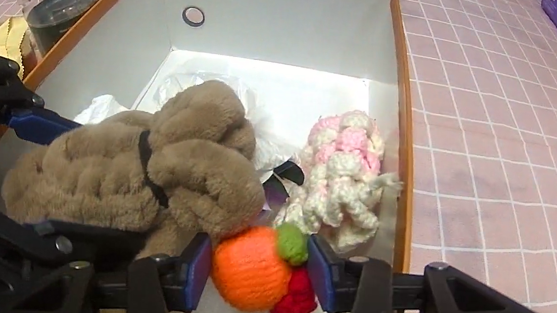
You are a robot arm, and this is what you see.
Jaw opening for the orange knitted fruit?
Approx. 3.1 cm.
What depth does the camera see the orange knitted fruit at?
Approx. 14.1 cm.
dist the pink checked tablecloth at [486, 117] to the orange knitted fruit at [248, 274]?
Approx. 31.2 cm.
